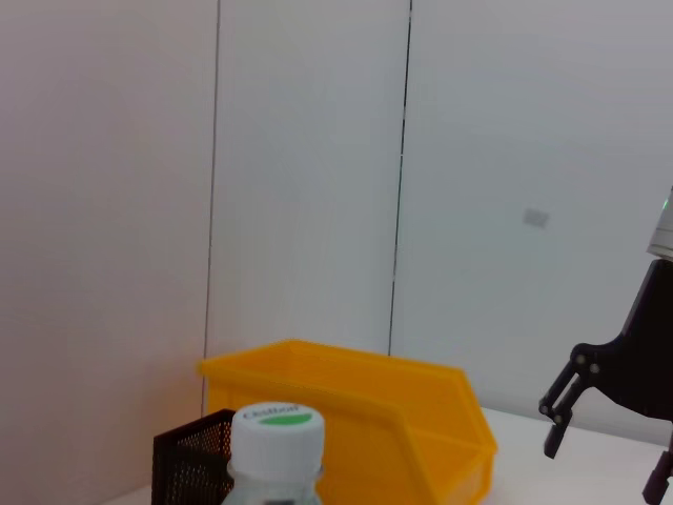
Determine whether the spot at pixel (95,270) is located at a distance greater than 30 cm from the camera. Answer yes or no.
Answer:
yes
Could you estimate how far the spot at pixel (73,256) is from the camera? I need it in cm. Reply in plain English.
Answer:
I'd estimate 48.9 cm.
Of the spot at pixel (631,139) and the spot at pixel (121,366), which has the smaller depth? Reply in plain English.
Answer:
Closer: the spot at pixel (121,366)
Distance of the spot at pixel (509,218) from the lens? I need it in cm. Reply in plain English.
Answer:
Roughly 87.2 cm from the viewpoint.
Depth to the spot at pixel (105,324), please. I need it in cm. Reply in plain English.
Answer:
Somewhere near 51.9 cm.
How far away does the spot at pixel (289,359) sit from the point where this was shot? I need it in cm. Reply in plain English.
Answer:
Close to 63.9 cm.
